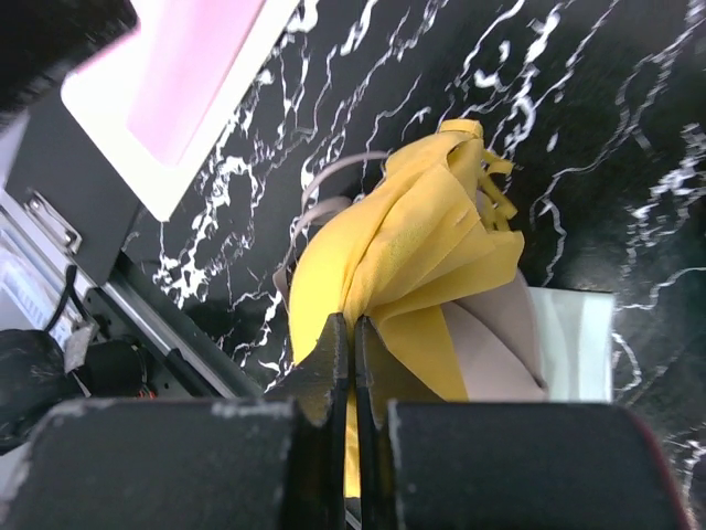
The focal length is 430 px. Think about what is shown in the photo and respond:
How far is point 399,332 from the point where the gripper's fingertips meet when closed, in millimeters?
24

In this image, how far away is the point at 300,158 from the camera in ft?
1.158

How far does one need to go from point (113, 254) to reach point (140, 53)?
0.205 m

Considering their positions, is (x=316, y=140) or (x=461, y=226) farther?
(x=316, y=140)

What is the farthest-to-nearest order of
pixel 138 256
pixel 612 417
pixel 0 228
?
pixel 0 228, pixel 138 256, pixel 612 417

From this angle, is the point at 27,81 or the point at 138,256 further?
the point at 138,256

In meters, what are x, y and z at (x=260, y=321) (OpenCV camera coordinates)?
(-0.085, 0.046, 0.379)

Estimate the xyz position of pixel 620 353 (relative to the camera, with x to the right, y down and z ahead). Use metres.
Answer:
(0.161, 0.051, 0.262)

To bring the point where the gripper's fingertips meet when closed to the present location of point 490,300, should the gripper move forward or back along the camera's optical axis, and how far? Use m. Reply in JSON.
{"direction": "forward", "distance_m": 0.103}

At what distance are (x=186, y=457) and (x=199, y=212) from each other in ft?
1.318

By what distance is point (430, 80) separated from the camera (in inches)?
11.96

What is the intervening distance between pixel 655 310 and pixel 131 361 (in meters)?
0.432

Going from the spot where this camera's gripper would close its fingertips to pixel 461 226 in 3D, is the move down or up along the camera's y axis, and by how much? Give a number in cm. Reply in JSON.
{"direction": "up", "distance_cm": 3.5}

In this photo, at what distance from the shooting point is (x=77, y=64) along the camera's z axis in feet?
0.423

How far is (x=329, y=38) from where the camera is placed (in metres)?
0.336

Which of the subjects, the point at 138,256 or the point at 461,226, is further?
the point at 138,256

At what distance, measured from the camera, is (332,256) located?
0.489 feet

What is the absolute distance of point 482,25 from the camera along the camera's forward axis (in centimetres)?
28.7

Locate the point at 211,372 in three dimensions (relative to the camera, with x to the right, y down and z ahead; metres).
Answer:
(-0.140, 0.098, 0.411)

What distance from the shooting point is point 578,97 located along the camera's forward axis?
0.869 ft

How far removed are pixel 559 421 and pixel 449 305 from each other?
0.729 feet

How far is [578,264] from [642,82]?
0.367 feet

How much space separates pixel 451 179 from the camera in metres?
0.160

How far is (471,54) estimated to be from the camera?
0.955ft

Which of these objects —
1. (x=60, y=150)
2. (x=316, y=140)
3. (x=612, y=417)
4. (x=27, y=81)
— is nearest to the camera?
(x=612, y=417)

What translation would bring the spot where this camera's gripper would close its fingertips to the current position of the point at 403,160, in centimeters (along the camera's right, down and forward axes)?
(2.1, -6.6, 3.5)

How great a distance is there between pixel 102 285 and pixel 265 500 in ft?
1.689
